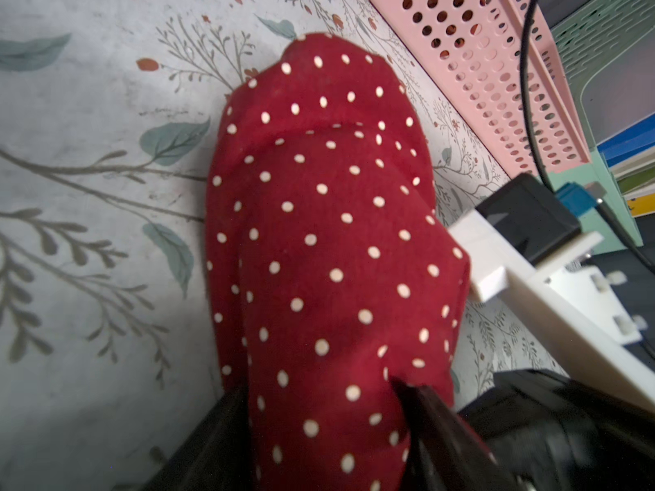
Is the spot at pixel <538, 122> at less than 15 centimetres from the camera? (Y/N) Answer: N.
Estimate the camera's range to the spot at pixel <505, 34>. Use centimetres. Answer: 24.1 centimetres.
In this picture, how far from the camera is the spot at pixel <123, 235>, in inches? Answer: 3.5 inches.
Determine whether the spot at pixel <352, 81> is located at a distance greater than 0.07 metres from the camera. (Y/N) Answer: Y.
